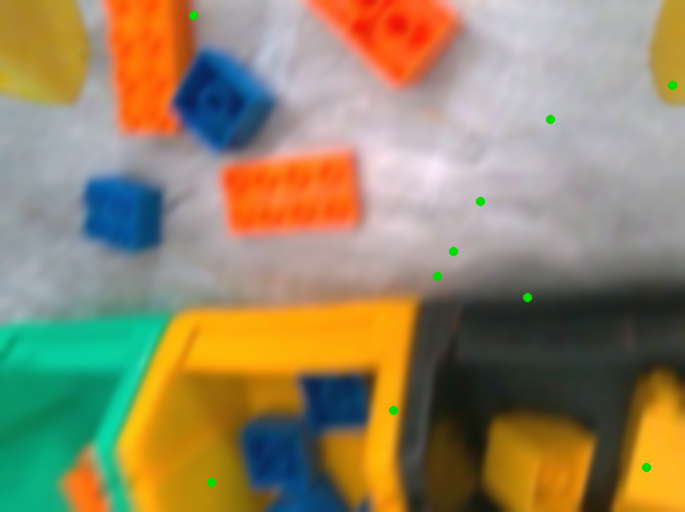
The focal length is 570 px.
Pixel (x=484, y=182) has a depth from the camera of 22.7 cm.
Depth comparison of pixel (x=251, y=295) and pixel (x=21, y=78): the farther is pixel (x=251, y=295).
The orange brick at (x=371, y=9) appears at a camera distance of 21.0 cm.
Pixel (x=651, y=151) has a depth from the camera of 20.1 cm.
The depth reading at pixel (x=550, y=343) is 18.9 cm.
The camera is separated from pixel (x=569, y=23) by 20.3 cm.
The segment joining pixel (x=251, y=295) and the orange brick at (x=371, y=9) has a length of 14.5 cm.
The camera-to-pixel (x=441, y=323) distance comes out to 20.7 cm.
